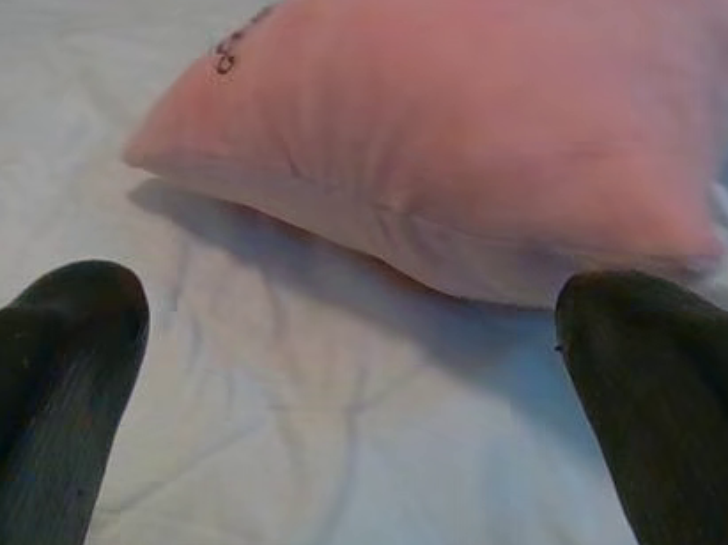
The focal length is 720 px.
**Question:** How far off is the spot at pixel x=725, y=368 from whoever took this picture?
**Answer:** Around 2.9 in.

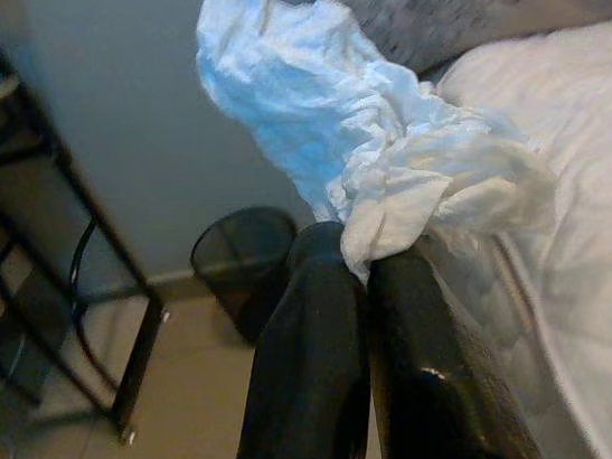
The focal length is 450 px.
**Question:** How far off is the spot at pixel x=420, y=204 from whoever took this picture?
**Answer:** Around 3.1 in.

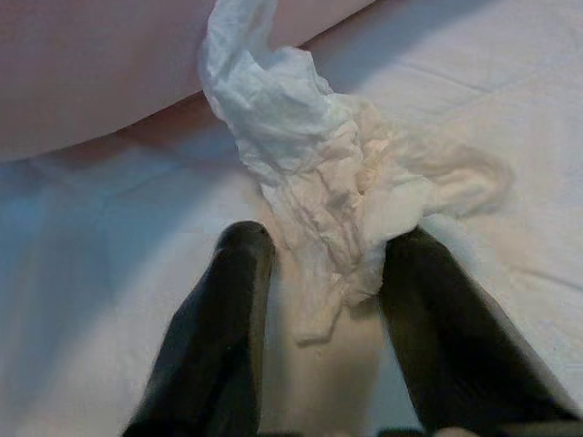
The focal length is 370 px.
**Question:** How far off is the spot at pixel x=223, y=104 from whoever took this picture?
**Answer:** Around 3.8 in.

